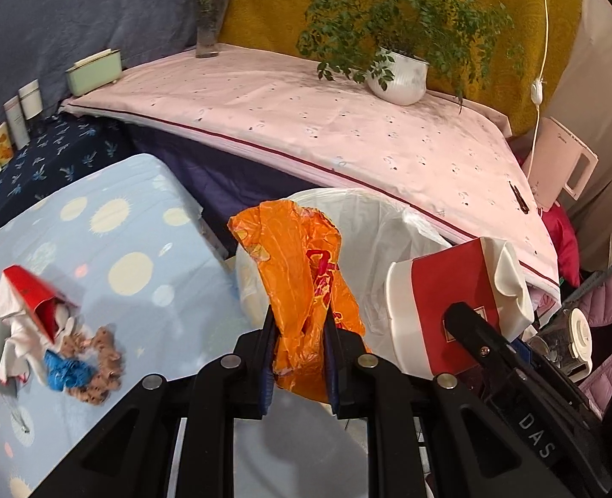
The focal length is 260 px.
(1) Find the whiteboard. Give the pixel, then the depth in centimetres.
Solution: not in this picture
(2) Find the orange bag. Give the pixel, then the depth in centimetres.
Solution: [298, 273], 10.2 cm
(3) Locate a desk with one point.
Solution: [127, 231]
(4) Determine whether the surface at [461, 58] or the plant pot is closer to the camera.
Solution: the surface at [461, 58]
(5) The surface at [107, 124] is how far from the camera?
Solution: 51.1 cm
